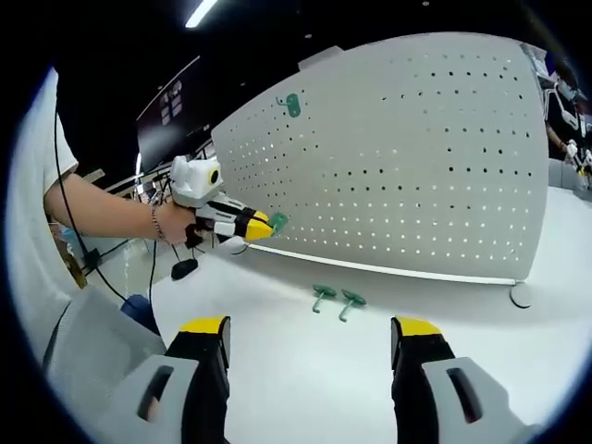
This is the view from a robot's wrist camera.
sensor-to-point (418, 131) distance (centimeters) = 20.4
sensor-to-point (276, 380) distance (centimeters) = 17.9
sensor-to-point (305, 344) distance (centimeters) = 22.7
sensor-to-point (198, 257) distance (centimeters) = 59.9
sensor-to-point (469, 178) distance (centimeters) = 18.6
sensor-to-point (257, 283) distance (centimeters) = 39.0
